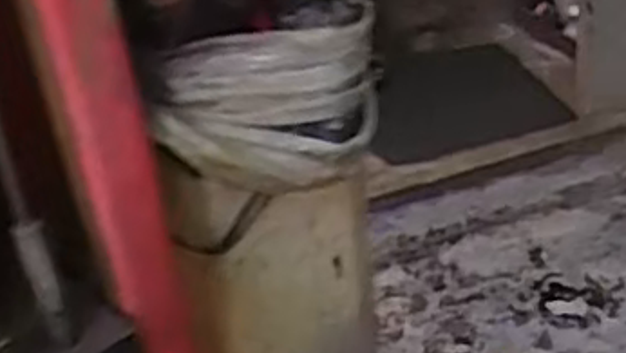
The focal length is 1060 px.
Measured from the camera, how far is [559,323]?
184.8 centimetres

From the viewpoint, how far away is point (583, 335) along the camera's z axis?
1809mm

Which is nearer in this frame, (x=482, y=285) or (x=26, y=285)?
(x=26, y=285)

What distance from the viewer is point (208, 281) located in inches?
31.34

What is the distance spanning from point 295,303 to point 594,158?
1.52 metres

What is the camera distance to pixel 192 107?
70.6 centimetres

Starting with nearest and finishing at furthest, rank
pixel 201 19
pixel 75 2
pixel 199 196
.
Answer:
pixel 75 2 → pixel 201 19 → pixel 199 196

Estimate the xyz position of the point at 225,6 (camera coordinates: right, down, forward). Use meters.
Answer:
(-0.054, -0.106, 0.670)

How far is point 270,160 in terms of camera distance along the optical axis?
0.74 metres

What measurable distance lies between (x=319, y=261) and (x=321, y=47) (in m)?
0.21

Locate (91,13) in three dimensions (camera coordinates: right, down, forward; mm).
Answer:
(-121, -89, 595)

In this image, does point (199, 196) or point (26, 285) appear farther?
point (199, 196)

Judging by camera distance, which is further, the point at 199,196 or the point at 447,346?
the point at 447,346

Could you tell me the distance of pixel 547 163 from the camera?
2.21m

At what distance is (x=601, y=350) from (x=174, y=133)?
122.8 centimetres

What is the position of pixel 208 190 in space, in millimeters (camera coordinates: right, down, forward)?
(-72, 10, 742)

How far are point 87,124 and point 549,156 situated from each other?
5.628 feet

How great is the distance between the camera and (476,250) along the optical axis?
79.83 inches

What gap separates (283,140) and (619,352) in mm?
1195

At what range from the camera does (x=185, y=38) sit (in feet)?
2.24

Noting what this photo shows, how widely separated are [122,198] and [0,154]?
9.3 centimetres

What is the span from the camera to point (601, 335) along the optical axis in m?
1.80

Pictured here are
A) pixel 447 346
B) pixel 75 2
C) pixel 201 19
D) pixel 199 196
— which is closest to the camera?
pixel 75 2
